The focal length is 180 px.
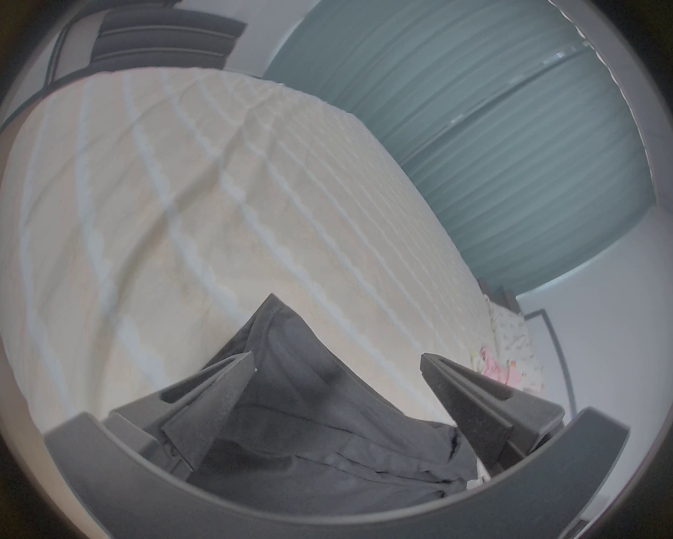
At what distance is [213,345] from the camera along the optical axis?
0.370ft

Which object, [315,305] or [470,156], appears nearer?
[315,305]

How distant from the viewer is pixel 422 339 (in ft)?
1.010

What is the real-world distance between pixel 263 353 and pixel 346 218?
0.244 meters

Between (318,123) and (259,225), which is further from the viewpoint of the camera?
(318,123)

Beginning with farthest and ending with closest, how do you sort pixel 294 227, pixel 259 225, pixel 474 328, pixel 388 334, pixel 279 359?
1. pixel 474 328
2. pixel 388 334
3. pixel 294 227
4. pixel 259 225
5. pixel 279 359

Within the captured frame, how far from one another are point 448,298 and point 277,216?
1.801ft

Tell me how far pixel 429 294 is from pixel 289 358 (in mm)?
379

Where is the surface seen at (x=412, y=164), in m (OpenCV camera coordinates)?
(0.598, -0.828, 1.245)

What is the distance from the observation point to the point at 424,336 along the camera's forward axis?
31.5cm

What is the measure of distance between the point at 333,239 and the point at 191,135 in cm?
24.2

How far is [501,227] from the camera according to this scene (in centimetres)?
115.9

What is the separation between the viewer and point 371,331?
232mm

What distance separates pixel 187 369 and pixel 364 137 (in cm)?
103.6

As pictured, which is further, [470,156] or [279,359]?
[470,156]

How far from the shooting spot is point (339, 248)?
0.260m

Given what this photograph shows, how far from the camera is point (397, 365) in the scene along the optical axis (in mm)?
236

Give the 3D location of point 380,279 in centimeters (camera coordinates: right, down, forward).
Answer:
(7.4, 1.6, 29.6)

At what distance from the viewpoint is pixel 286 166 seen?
26.0cm

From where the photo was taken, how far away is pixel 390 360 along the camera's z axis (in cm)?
23.2

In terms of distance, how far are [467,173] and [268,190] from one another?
1.535m

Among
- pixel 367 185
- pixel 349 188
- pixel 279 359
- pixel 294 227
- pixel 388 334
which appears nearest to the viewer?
pixel 279 359

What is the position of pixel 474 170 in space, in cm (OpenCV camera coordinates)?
(104.5, -74.8, 106.0)
